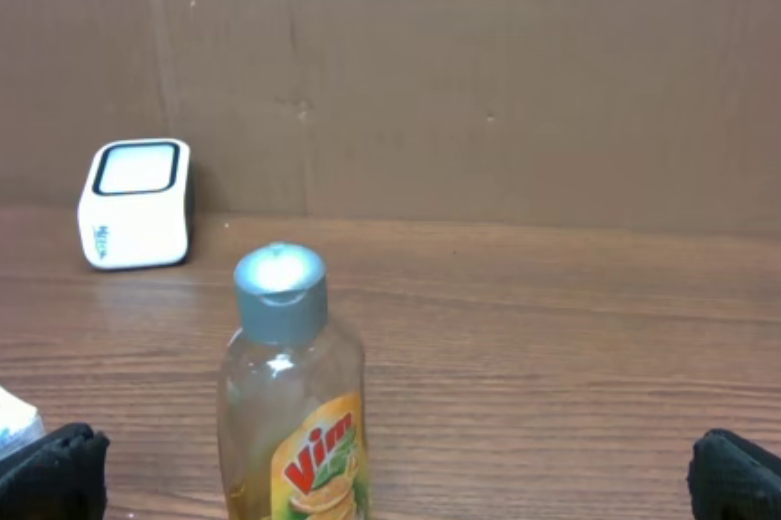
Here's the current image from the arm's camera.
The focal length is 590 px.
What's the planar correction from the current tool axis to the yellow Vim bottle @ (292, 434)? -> 1.7 in to the left and 3.0 in down.
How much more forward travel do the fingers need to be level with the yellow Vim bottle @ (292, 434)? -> Roughly 3.4 in.
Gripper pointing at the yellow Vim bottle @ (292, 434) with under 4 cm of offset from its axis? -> no
